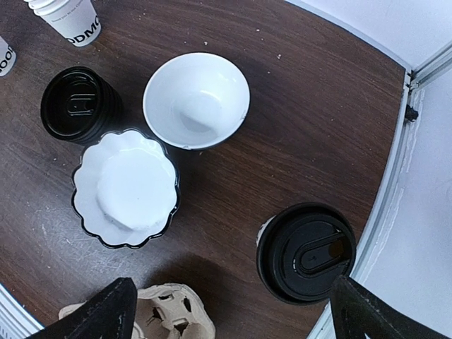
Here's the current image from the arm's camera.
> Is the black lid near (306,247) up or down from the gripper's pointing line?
Down.
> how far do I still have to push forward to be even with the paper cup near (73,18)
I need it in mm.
Roughly 262 mm.
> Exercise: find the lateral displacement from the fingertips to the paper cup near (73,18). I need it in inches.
9.3 in left.
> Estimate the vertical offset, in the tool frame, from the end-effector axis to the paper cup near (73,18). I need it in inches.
7.5 in up.
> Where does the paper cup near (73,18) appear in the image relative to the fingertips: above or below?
Above.
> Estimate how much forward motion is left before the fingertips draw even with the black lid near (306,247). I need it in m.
Roughly 0.071 m.
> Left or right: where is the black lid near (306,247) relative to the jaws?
Right.
